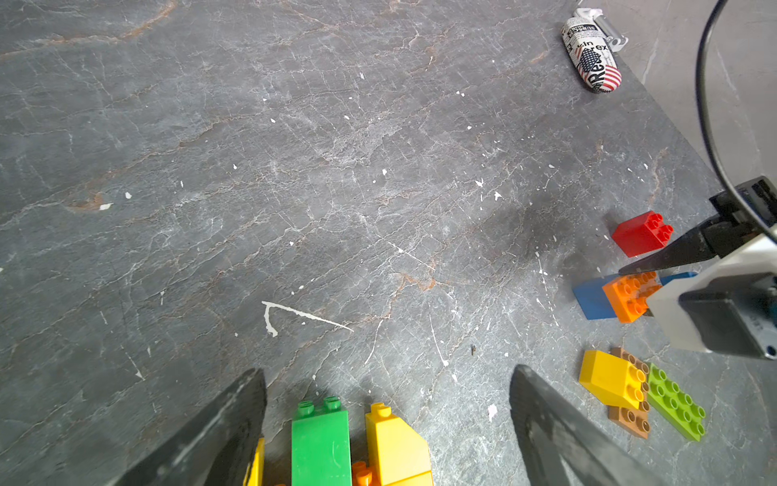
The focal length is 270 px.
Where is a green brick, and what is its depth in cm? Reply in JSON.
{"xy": [319, 424], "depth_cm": 15.2}
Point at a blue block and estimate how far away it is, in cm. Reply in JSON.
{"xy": [589, 294], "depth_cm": 26.8}
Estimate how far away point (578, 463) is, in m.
0.064
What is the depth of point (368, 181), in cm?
25.9
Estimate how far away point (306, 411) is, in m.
0.156
